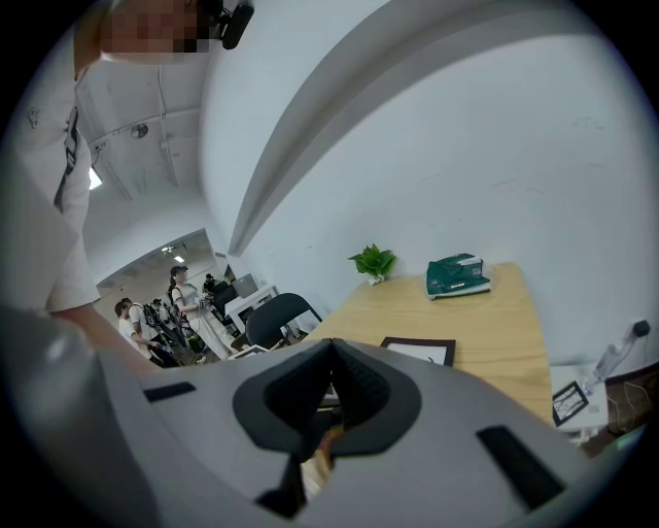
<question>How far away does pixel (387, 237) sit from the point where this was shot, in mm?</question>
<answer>581 millimetres</answer>
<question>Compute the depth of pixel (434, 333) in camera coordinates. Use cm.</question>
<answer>28.6 centimetres</answer>
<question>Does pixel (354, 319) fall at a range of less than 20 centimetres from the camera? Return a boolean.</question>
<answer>false</answer>
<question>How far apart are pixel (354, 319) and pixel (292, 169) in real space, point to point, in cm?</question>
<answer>80.2 centimetres</answer>
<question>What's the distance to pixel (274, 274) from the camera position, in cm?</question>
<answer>169.4 centimetres</answer>
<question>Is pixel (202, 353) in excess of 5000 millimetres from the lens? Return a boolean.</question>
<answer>false</answer>
